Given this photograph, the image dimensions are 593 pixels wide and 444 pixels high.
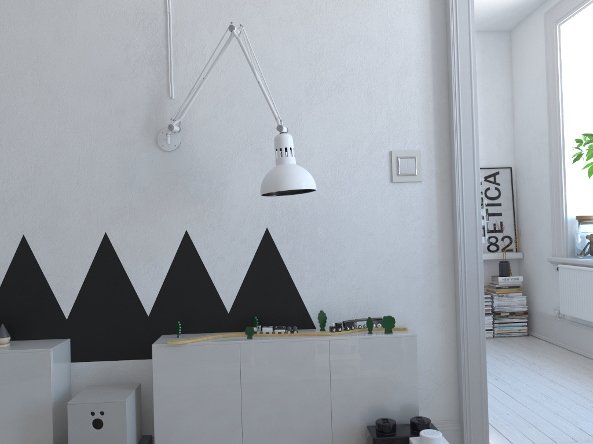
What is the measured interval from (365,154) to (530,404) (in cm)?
186

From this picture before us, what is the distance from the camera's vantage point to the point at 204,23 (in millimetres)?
2053

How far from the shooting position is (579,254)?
4.03 meters

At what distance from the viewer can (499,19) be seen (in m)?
4.74

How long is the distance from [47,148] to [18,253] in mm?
425

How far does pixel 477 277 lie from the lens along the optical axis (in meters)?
2.05

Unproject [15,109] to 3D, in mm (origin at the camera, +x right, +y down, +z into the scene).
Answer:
(-1101, -458, 2011)

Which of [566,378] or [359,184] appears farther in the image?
[566,378]

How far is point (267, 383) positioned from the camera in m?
1.87

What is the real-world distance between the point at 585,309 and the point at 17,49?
395 cm

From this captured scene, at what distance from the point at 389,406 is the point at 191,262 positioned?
36.6 inches

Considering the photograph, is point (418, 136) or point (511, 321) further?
point (511, 321)

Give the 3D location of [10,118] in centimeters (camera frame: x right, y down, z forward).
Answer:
(-112, -42, 201)

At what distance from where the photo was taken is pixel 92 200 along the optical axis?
202 centimetres

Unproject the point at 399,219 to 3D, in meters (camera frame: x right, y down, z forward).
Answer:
(0.42, -0.03, 2.08)

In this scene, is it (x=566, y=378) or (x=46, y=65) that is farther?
(x=566, y=378)

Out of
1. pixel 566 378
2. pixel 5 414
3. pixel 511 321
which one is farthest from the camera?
pixel 511 321

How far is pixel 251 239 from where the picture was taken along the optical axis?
205cm

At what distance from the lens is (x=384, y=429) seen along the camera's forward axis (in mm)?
1787

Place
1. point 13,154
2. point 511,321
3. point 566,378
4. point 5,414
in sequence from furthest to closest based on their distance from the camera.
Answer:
point 511,321
point 566,378
point 13,154
point 5,414

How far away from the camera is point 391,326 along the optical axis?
192cm

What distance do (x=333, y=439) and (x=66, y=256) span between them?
1239 millimetres

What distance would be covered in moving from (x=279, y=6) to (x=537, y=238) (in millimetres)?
3550
